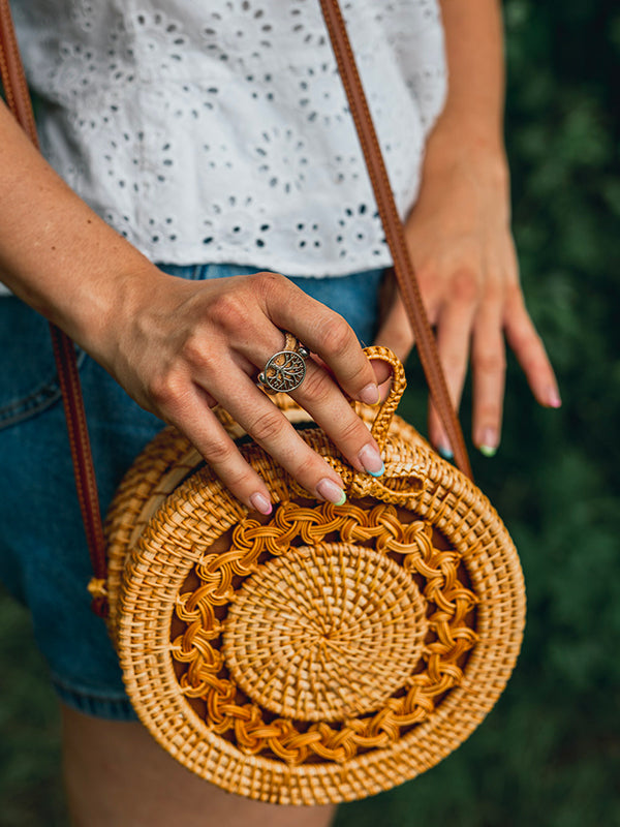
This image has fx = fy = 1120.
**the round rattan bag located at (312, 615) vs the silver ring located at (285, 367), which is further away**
I'd go with the round rattan bag.

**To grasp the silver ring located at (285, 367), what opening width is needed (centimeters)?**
1.7 cm, roughly.

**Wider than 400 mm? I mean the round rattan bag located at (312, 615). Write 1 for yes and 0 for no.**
0

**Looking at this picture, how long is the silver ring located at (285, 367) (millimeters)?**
I'd guess 25 mm.

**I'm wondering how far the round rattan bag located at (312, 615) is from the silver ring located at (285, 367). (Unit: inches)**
Estimated: 5.6 in.

